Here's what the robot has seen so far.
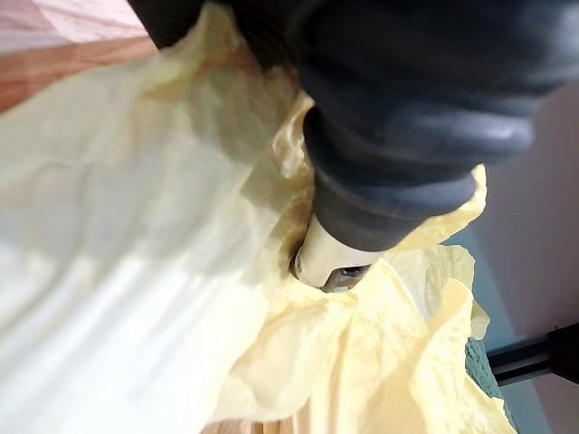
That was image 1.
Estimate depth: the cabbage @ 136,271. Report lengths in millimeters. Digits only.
104

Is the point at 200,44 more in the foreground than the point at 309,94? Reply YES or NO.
NO

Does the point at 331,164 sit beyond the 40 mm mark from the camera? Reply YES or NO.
YES

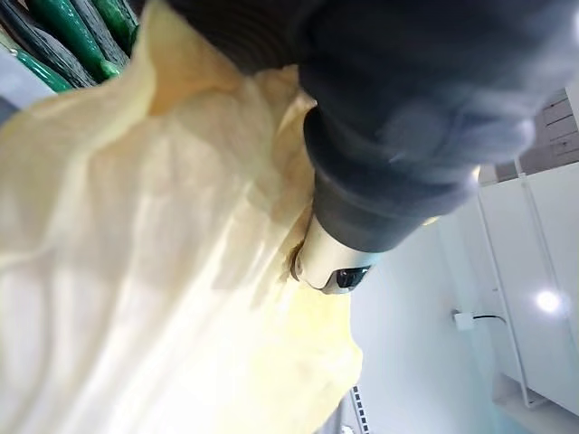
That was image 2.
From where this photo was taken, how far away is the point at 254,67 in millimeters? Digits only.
113

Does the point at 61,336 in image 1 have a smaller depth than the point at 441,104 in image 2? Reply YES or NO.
NO

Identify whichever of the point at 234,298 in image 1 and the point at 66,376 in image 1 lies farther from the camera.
point at 234,298 in image 1

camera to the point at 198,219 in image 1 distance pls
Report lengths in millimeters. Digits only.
114

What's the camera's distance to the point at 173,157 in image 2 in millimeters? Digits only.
113

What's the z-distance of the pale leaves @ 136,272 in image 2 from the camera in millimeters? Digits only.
113

